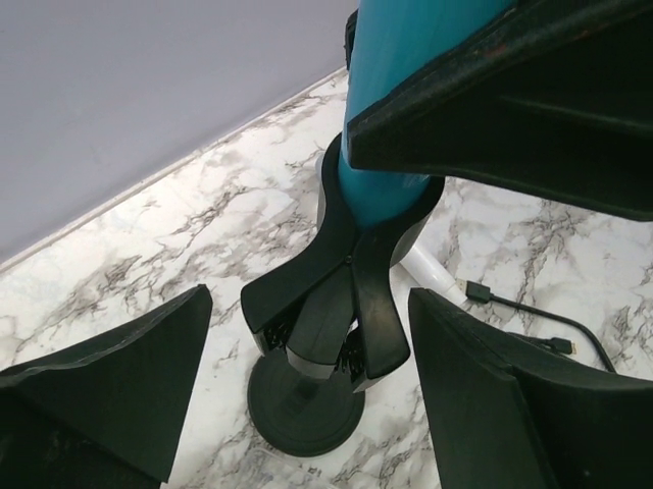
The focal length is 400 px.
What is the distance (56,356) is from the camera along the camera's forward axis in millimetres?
84

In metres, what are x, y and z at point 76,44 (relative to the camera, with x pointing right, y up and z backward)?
(-0.208, 0.168, -0.324)

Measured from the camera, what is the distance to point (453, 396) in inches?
3.95

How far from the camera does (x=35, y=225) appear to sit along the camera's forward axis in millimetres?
408

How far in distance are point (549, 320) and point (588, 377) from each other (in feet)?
1.43

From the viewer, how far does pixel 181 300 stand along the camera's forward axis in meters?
0.13

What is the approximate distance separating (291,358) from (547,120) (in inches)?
3.62

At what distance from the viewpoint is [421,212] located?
0.13m

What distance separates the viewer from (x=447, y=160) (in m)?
0.10

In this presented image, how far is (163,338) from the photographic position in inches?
4.13

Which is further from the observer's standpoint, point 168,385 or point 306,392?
point 306,392

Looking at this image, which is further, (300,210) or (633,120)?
(300,210)

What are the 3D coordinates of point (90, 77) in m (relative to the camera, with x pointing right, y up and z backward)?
(-0.212, 0.152, -0.351)

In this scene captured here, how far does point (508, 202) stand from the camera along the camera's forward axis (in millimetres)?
524

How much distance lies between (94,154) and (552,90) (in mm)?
439

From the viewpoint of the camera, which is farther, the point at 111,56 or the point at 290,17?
the point at 290,17

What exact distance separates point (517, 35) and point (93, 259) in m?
0.45

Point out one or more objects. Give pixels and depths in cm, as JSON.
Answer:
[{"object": "black plastic stand clip", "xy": [337, 307], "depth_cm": 12.1}]
